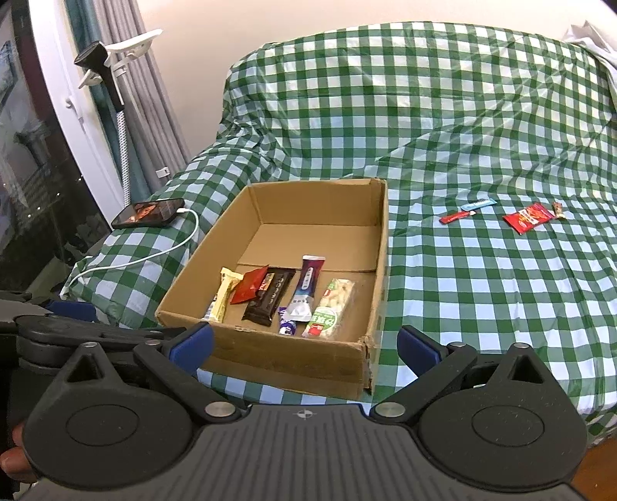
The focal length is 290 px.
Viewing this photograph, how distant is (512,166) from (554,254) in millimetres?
278

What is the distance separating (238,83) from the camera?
731mm

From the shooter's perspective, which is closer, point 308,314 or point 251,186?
point 308,314

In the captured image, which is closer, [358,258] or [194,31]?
[358,258]

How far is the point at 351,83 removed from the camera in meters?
0.662

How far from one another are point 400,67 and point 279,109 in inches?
14.01

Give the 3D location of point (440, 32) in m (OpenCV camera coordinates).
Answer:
(0.355, -0.592, 0.522)

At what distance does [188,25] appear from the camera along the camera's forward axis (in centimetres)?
74.2

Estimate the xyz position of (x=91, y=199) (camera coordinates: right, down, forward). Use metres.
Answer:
(-0.917, -0.251, 0.967)

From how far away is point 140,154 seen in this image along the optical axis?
0.849 m

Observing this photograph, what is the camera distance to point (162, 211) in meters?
0.488

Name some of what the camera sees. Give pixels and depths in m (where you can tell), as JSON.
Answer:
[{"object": "flat red packet", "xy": [530, 218], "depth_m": 0.500}, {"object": "thin red stick", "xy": [455, 218], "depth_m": 0.562}, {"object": "tiny brown candy", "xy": [558, 210]}, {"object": "thin blue stick", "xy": [478, 204], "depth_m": 0.578}]

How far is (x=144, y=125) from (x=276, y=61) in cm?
48.8

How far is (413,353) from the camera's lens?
0.111 meters

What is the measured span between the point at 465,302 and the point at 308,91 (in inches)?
25.75

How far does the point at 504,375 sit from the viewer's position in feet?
0.202

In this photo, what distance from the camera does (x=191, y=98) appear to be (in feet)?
3.164

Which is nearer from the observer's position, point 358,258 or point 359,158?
point 358,258
